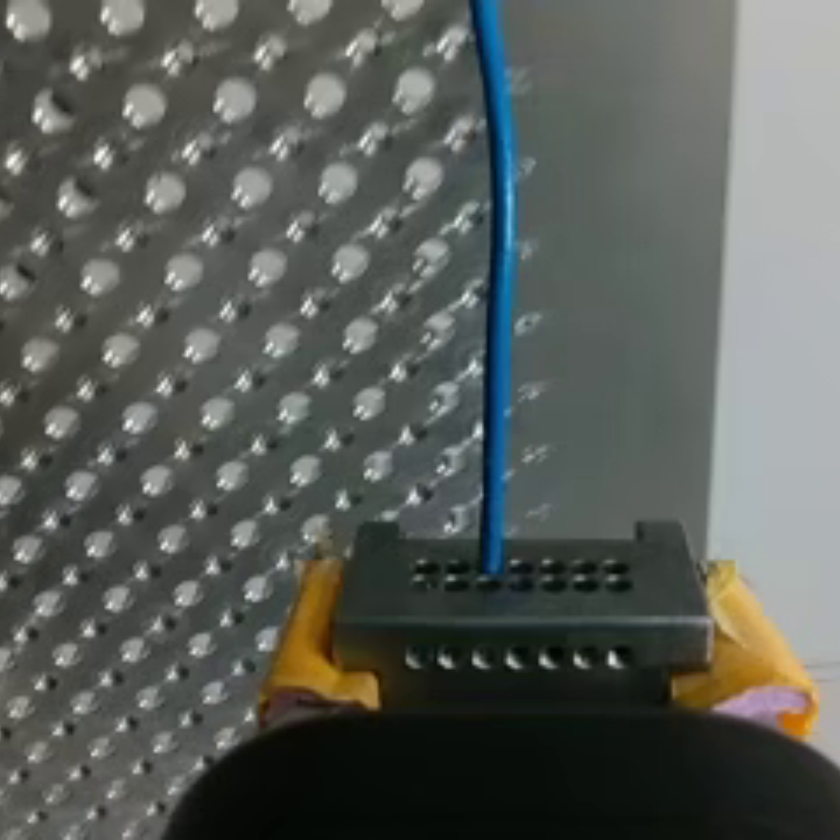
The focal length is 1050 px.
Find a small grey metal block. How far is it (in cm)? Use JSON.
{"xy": [572, 631], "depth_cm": 11.5}
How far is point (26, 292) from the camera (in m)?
0.258
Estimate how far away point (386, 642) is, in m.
0.116
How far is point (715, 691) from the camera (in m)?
0.114
